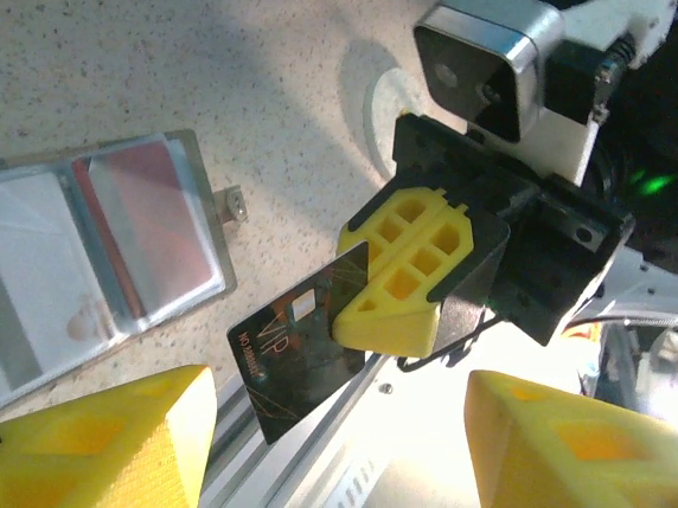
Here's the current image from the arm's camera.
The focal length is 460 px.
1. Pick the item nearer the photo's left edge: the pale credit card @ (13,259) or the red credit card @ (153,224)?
the pale credit card
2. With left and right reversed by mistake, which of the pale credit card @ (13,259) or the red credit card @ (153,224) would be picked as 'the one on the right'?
the pale credit card
